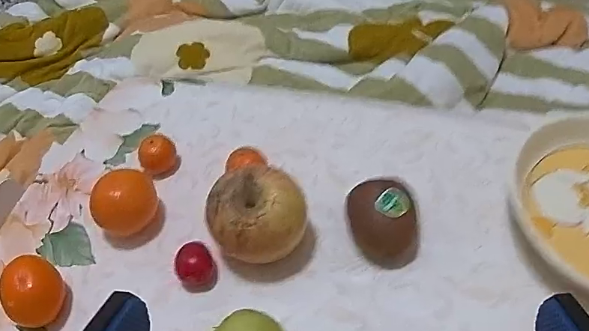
If you extend the line from the brown kiwi through the russet apple beyond the russet apple, does it keep heading left or right horizontally?
left

If the frame were rotated by one half-turn, where would the brown kiwi sit relative to the russet apple, left or right?
left

